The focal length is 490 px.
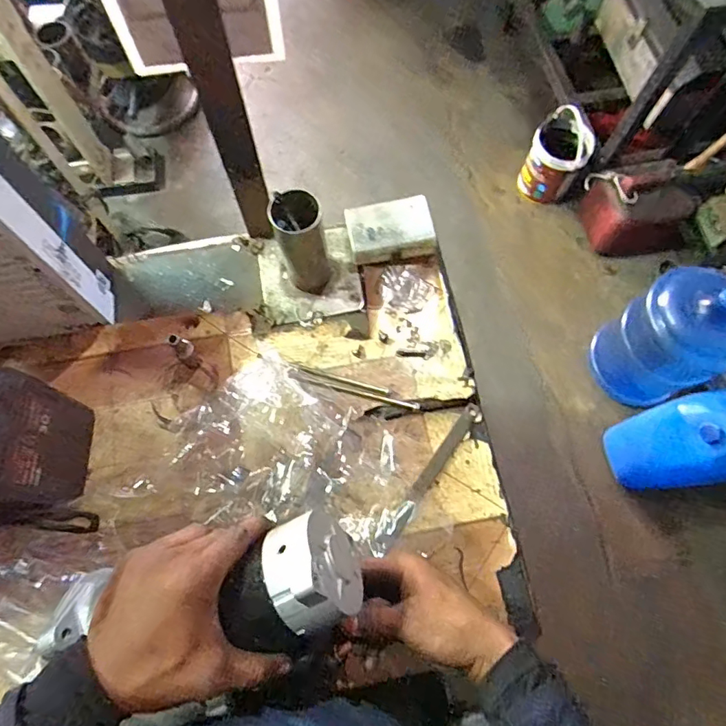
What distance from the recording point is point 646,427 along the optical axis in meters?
1.226

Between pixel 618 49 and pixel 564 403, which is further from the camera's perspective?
pixel 618 49

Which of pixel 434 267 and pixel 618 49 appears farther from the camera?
pixel 618 49

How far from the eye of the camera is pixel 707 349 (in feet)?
3.927

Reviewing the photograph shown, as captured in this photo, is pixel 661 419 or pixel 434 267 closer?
pixel 434 267

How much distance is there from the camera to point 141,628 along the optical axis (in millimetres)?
306

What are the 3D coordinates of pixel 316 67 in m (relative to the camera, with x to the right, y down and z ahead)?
(-0.187, -1.193, 1.975)

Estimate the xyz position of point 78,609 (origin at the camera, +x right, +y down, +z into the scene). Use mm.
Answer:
(-218, 189, 376)

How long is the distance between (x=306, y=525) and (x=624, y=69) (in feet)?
6.299

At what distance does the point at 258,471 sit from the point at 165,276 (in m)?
0.267

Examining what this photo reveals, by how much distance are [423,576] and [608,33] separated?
1.974 metres

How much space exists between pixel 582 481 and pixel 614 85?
134.7cm

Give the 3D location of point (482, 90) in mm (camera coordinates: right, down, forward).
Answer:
(450, -1028, 1847)

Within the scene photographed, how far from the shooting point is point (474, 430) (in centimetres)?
54.4

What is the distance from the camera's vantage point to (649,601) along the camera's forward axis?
128.0 cm

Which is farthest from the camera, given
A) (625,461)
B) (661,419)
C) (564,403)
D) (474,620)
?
(564,403)

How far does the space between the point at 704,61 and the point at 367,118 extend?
3.403ft

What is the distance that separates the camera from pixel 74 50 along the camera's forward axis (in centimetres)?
166.6

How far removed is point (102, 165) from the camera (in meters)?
1.585

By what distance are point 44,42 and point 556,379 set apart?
6.579 feet

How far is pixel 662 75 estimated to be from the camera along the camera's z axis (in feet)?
4.034

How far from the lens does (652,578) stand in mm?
1287

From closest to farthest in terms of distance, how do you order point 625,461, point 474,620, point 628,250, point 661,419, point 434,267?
point 474,620
point 434,267
point 661,419
point 625,461
point 628,250
